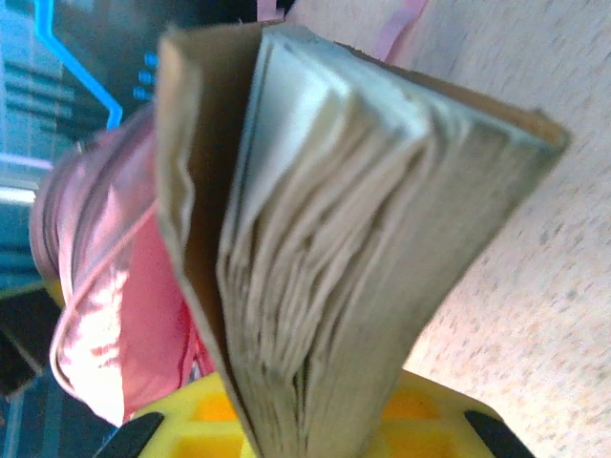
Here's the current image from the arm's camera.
Is the spot at 525,326 further away from the camera than the brown book @ 316,239?
Yep
For this image, is the camera closer to the spot at 271,15 or not, when compared with the spot at 32,177?
Yep
Is the spot at 74,51 in front of the spot at 526,219, as seen from the camera?
Nope
